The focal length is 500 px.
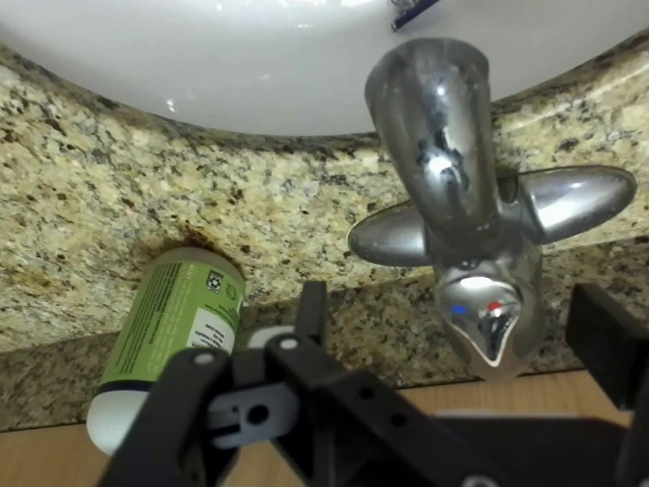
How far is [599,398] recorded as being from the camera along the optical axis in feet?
0.746

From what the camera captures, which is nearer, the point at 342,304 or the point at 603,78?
the point at 603,78

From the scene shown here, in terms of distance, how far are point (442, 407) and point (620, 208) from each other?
5.37 inches

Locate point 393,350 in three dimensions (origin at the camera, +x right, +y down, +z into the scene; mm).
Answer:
(41, 63, 292)

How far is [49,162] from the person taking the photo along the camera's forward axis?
28.5 cm

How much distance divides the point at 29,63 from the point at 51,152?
4.6 centimetres

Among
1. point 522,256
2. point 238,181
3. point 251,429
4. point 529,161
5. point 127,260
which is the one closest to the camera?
point 251,429

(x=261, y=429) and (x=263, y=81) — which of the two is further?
(x=263, y=81)

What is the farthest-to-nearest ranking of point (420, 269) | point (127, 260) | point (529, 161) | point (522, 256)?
1. point (127, 260)
2. point (420, 269)
3. point (529, 161)
4. point (522, 256)

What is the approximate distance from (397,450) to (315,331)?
0.176ft

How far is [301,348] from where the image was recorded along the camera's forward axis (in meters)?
0.117

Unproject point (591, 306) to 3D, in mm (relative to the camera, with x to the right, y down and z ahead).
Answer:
(79, 19, 142)

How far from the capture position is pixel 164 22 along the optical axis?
230 mm

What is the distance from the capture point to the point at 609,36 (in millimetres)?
201

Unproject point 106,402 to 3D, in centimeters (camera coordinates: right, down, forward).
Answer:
(-11.1, 8.1, 26.3)

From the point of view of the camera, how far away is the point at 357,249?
0.292 m

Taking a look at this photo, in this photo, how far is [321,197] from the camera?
0.274m

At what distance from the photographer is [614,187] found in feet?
0.752

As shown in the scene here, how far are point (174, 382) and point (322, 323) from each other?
0.139 feet

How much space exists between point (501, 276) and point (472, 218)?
0.031 m

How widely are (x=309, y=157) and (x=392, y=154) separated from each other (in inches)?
3.84

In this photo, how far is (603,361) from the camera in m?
0.135

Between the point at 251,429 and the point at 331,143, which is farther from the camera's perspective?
the point at 331,143
